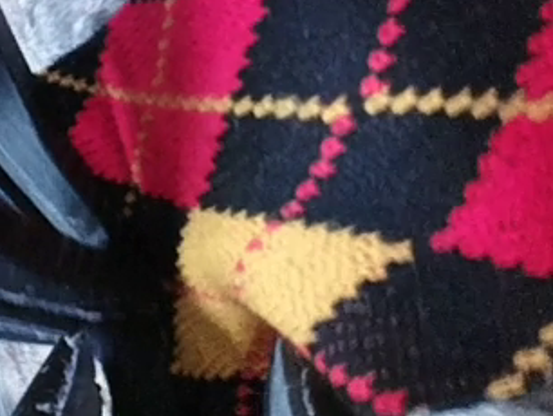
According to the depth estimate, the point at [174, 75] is 92 millimetres from the camera.
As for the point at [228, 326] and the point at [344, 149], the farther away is the point at [228, 326].
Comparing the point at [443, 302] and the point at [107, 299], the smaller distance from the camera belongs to the point at [443, 302].
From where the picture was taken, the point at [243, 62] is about 83 millimetres away.
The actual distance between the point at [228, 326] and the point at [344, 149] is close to 36 millimetres.
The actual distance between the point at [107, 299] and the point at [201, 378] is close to 21 millimetres.
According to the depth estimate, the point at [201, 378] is 100 millimetres from the camera.
